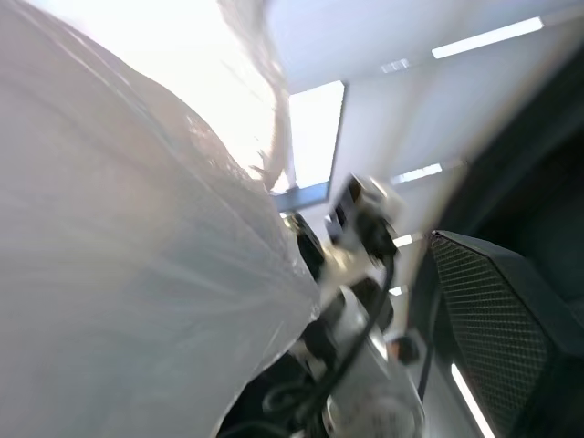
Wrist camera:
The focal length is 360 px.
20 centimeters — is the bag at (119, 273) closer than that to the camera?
Yep

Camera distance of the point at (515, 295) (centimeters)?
Around 7.3 centimeters.

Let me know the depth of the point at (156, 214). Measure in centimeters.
That's 13.6 centimeters.

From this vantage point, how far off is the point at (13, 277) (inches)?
Looks like 4.7 inches.

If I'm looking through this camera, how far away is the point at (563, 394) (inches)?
I'd say 3.1 inches.

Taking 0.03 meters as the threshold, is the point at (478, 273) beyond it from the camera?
Yep

